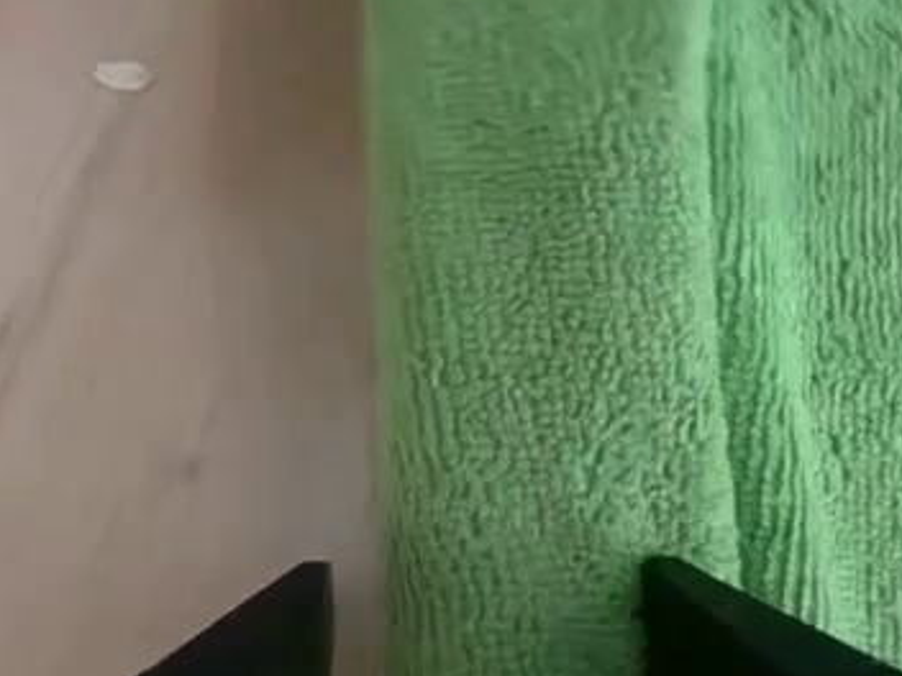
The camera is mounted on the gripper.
What's the camera's distance to the green cloth at x=800, y=229?
~5.3 inches
In the wrist-mounted camera's picture, how far above or below the tool's aim does the green cloth at x=800, y=229 appear?
1.7 inches up
What is the lateral distance, with direction, from the gripper tips to the green cloth at x=800, y=229?
2.0 inches right
